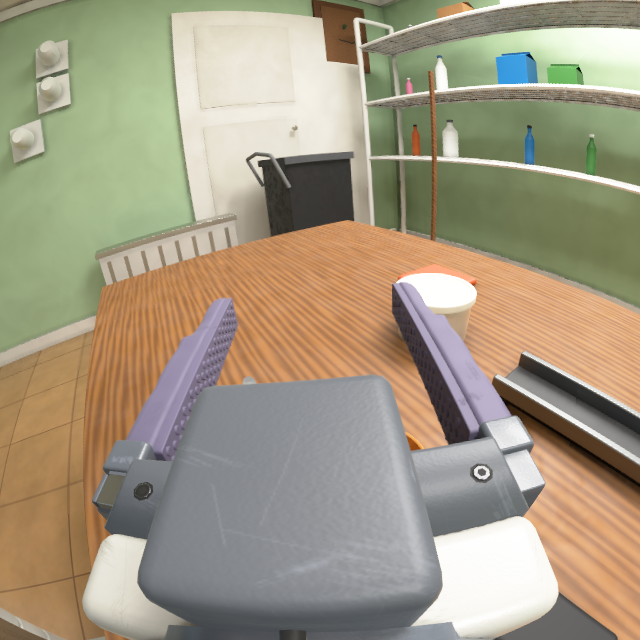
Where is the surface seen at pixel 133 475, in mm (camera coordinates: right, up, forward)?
(-40, -34, 58)

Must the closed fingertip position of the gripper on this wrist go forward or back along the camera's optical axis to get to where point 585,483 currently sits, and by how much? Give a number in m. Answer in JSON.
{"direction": "forward", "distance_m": 0.021}

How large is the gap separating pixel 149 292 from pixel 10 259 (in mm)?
2269

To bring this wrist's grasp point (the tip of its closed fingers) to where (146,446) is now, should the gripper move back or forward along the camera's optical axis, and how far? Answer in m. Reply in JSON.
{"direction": "back", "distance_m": 0.093}

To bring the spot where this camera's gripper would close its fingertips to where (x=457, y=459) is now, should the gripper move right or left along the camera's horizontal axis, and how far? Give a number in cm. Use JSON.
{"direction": "right", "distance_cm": 3.1}

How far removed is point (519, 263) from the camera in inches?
95.88

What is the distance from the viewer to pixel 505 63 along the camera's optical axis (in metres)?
1.406

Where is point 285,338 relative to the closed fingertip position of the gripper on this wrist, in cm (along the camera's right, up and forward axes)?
(-4.3, -3.3, 27.6)

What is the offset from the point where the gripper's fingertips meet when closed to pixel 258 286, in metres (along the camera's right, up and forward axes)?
(-0.113, 0.056, 0.452)

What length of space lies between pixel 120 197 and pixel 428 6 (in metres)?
3.239

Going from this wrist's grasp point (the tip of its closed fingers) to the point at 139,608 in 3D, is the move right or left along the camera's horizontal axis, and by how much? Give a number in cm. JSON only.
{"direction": "left", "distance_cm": 2.5}

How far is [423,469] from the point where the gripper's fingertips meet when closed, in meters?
0.120

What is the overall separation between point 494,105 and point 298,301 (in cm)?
273.4

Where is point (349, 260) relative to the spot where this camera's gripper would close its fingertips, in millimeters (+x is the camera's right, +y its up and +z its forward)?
(67, 121, 539)

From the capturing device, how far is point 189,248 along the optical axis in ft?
7.434

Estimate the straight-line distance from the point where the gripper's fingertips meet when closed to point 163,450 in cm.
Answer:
10.7

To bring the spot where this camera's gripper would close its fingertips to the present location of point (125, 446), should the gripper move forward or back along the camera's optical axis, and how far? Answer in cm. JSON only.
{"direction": "back", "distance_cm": 9.4}

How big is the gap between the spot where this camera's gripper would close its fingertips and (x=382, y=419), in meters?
0.129

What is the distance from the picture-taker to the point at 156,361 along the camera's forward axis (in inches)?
16.45

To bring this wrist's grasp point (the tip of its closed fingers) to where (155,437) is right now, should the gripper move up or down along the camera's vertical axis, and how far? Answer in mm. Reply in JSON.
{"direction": "down", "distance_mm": 41}
